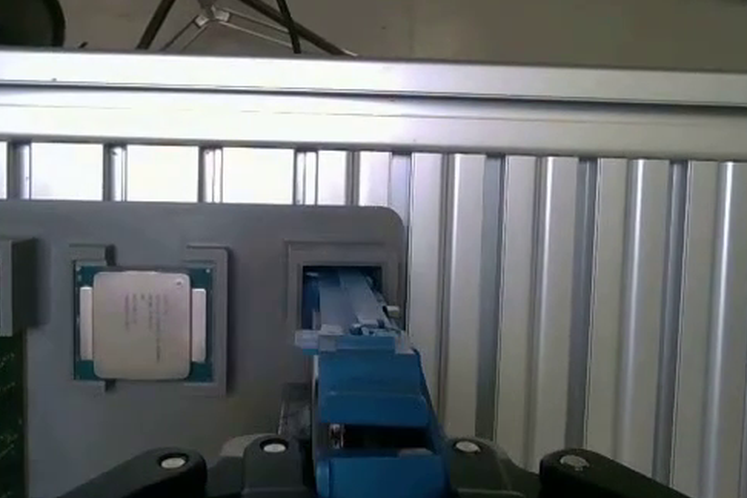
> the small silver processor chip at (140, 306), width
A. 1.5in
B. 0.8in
A. 1.5in
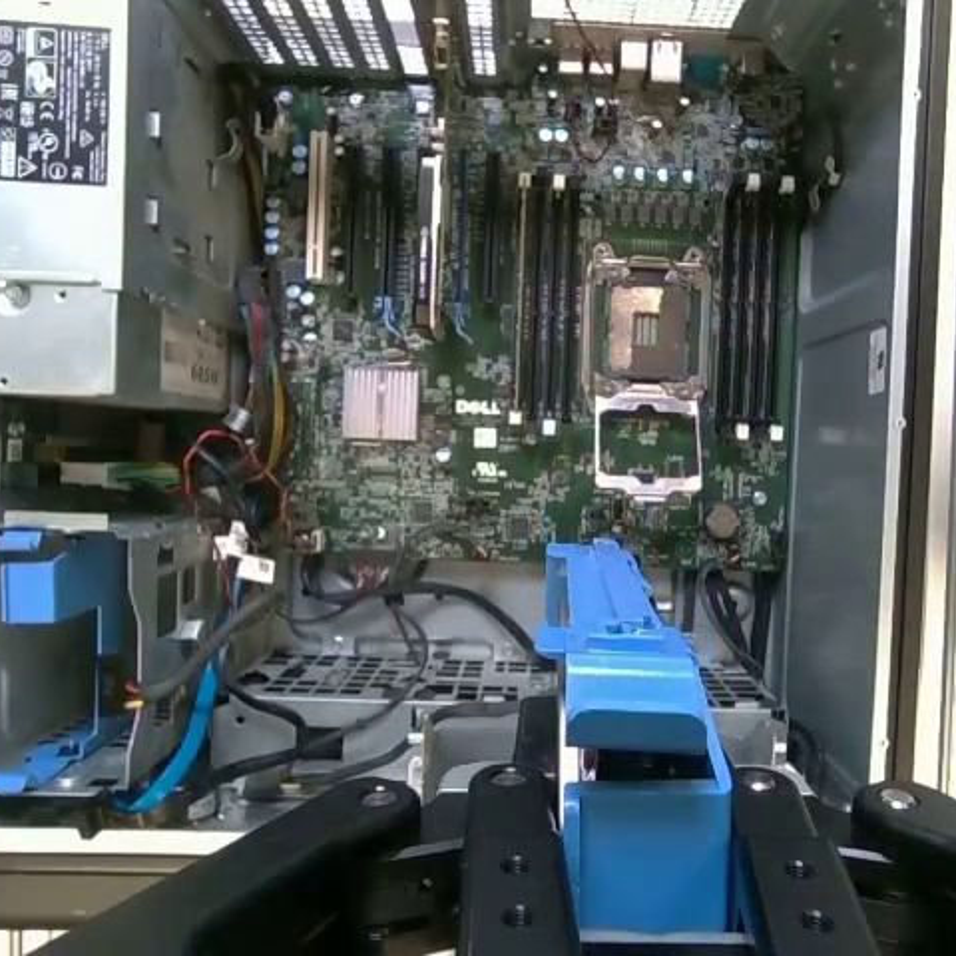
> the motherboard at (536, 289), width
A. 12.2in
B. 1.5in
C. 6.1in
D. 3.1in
A. 12.2in
